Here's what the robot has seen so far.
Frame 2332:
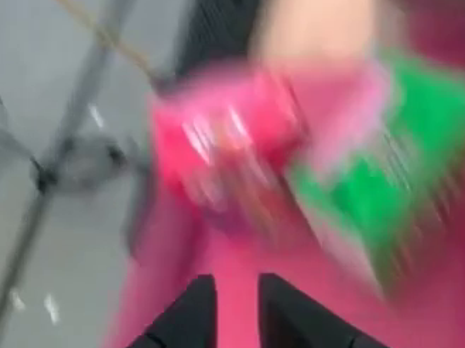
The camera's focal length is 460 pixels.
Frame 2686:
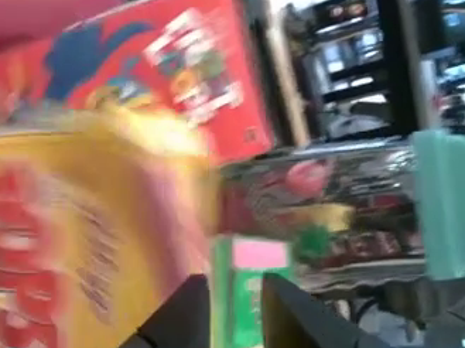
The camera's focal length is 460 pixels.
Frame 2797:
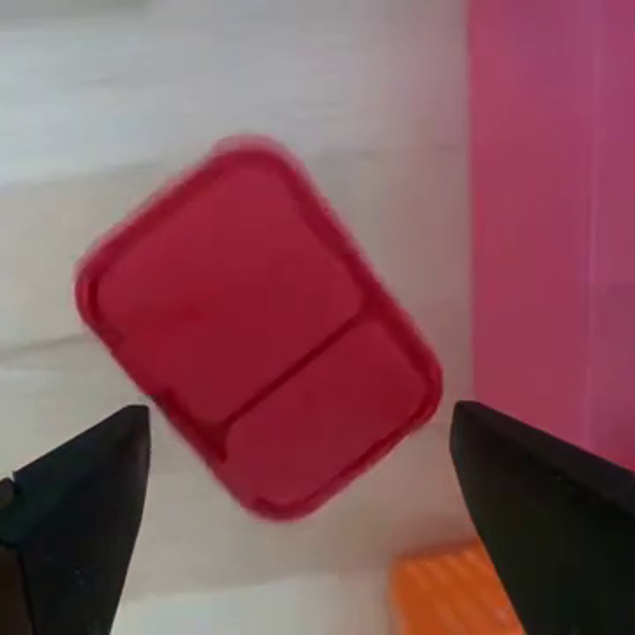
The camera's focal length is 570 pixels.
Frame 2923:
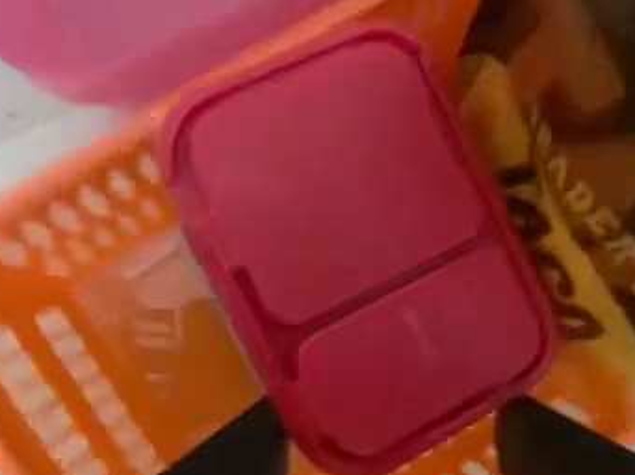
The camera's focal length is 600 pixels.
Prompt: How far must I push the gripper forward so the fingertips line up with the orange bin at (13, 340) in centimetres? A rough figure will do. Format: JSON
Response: {"result_cm": 3}

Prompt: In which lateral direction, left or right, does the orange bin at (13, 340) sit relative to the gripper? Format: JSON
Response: {"result": "left"}

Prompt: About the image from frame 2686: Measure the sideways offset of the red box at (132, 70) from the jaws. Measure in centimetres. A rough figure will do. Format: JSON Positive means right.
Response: {"right_cm": -4}

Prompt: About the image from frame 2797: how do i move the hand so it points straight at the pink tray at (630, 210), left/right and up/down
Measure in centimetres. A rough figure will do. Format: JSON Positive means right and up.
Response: {"right_cm": 12, "up_cm": 3}

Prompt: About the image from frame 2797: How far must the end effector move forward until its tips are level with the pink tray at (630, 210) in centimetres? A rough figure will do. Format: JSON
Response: {"result_cm": 9}

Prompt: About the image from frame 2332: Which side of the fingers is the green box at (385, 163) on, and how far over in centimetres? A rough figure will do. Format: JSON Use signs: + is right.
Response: {"right_cm": 7}

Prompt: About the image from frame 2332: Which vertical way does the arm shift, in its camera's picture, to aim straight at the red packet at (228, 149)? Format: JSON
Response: {"result": "up"}

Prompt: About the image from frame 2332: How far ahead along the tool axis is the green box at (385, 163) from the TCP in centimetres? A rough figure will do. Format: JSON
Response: {"result_cm": 9}

